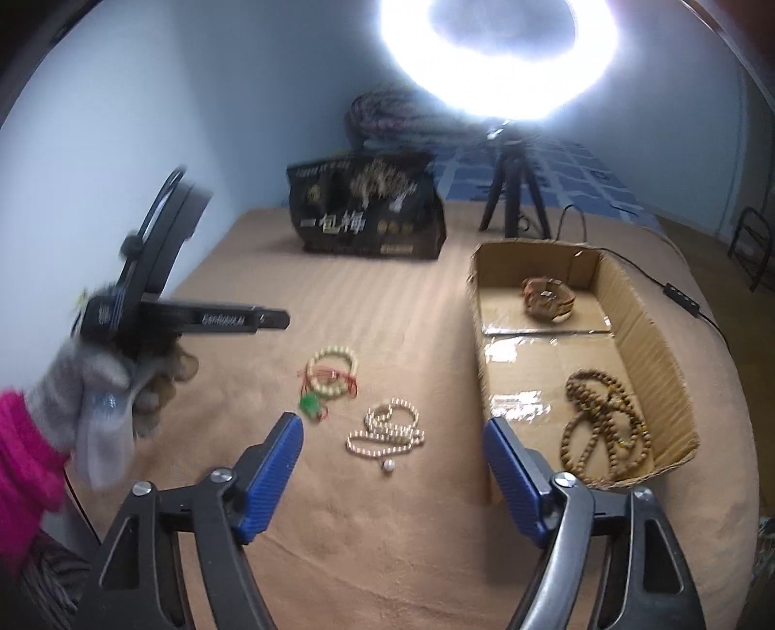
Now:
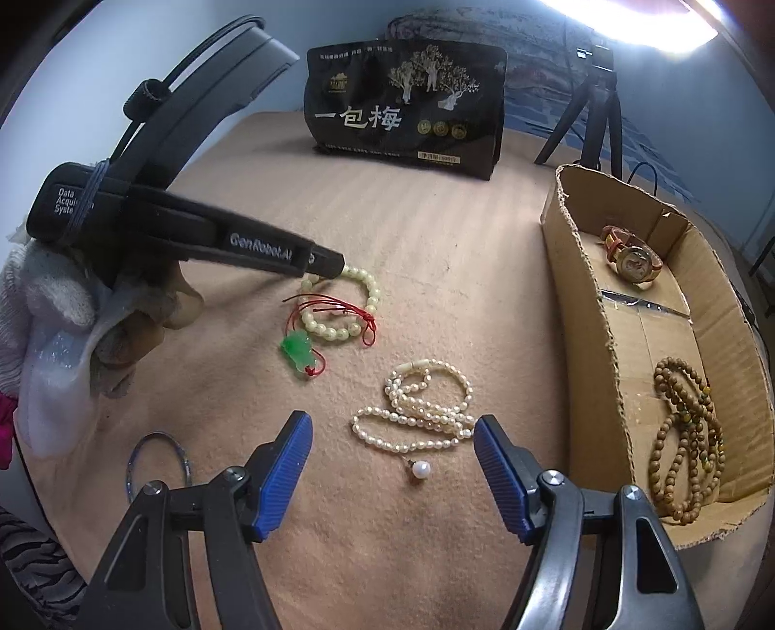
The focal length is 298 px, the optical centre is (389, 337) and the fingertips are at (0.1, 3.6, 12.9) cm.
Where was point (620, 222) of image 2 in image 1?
[538, 272]
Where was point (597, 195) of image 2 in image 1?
[512, 257]
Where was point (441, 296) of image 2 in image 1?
[399, 359]
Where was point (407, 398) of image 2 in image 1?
[379, 424]
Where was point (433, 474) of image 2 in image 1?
[398, 467]
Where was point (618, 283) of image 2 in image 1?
[535, 323]
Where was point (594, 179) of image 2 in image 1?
[506, 247]
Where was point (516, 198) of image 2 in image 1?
[457, 271]
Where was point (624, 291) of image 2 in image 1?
[539, 327]
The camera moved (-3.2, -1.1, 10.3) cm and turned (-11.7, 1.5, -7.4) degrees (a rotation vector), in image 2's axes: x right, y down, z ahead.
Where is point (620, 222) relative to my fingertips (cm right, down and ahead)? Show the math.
Same point in image 1: (538, 272)
Lens distortion: too large to triangulate
Depth ~ 20.1 cm
Right of the camera ~ 21.5 cm
Down from the camera ~ -10.8 cm
Offset = (right, down, depth) - fingertips = (21.5, -10.8, 20.1) - (0.1, 3.6, 12.9) = (21.4, -14.4, 7.2) cm
Between the fingers? no
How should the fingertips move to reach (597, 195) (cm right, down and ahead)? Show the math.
Same point in image 1: (512, 257)
Lens distortion: too large to triangulate
Depth ~ 19.2 cm
Right of the camera ~ 18.2 cm
Down from the camera ~ -12.5 cm
Offset = (right, down, depth) - fingertips = (18.2, -12.5, 19.2) - (0.1, 3.6, 12.9) = (18.1, -16.1, 6.3) cm
Between the fingers? no
